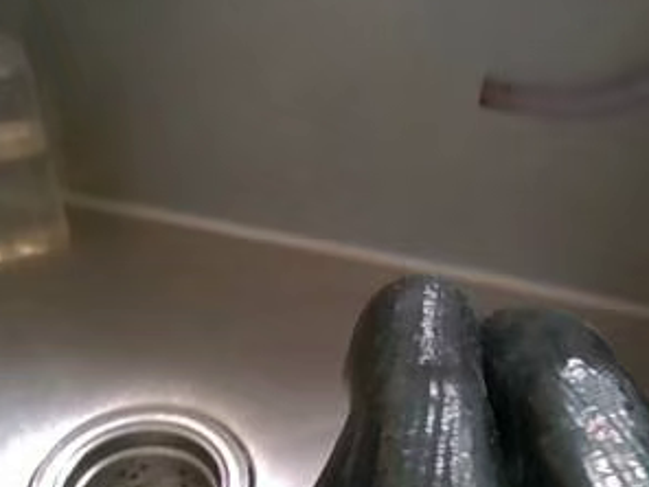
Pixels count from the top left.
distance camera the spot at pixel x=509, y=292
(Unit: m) 0.518
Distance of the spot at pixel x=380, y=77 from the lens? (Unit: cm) 48.1
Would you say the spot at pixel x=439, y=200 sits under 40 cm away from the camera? no
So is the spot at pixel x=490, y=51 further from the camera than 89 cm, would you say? no
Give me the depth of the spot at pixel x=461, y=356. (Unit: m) 0.076
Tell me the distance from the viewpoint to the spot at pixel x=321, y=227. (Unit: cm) 54.6
